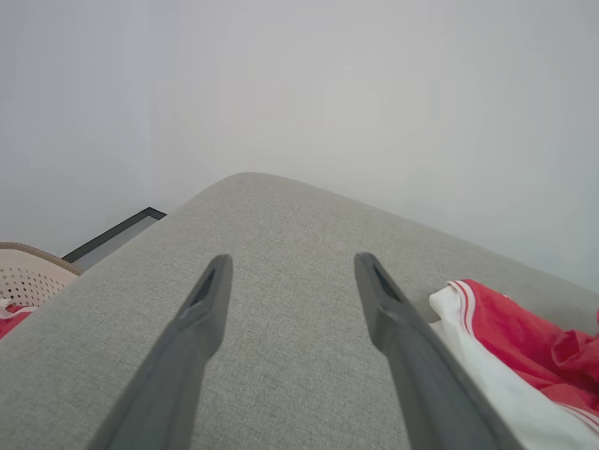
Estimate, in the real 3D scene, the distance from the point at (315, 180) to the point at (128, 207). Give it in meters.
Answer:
0.547 meters
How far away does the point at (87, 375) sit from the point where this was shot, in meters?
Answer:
0.204 meters
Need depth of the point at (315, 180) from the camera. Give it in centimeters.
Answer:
68.4 centimeters
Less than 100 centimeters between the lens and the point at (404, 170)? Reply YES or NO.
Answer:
YES
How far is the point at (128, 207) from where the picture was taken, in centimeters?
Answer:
85.2 centimeters
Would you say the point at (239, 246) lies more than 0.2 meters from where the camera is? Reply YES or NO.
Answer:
YES
